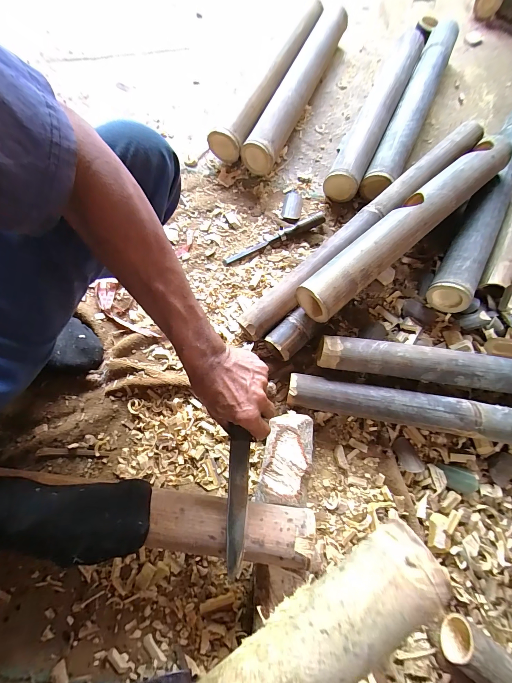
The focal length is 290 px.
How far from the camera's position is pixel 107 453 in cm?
50.0

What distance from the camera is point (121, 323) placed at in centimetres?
56.4

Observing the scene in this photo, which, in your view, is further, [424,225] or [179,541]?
[424,225]

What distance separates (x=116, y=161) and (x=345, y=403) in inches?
17.28

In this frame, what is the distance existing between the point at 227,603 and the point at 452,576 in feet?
1.15

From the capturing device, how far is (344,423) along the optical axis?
20.51 inches

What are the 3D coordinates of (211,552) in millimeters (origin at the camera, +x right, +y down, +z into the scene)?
(-57, 270, 371)

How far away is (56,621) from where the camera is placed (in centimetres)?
42.7

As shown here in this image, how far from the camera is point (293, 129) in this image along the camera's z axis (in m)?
0.69

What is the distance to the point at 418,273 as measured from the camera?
61.2 cm

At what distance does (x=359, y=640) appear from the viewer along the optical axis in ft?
0.72

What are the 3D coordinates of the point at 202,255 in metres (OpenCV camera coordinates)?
(-0.115, -0.184, 0.620)

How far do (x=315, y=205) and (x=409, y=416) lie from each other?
19.18 inches

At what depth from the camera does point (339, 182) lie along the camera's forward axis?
2.026 feet

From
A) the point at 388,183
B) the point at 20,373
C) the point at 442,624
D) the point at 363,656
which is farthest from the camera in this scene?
the point at 388,183

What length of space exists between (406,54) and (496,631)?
117.3 centimetres

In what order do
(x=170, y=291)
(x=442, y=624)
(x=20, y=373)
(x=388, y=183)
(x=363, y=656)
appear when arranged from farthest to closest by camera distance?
(x=388, y=183), (x=442, y=624), (x=20, y=373), (x=170, y=291), (x=363, y=656)

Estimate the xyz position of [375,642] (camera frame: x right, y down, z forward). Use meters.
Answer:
(0.091, 0.229, 0.220)

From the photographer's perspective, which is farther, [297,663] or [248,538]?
[248,538]

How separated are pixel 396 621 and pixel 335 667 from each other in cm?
5.7

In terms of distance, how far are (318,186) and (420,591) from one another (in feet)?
2.40

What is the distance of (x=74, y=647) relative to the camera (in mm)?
415

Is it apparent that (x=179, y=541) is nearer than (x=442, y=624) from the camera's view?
Yes
